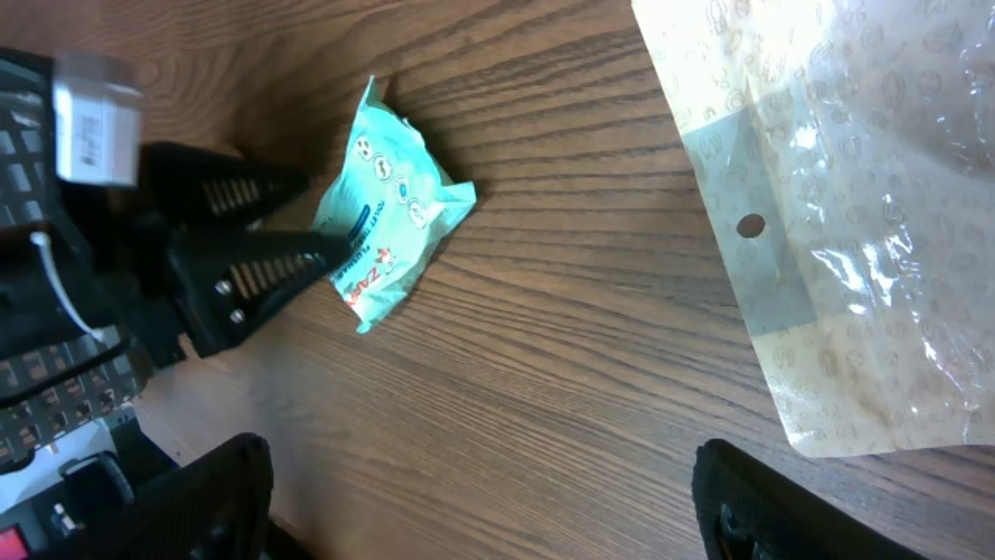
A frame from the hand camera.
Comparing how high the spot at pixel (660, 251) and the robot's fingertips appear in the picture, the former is higher.
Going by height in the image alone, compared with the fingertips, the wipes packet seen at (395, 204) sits higher.
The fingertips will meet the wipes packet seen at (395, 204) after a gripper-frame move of 0.05 meters to the left, 0.00 meters up and 0.16 meters forward.
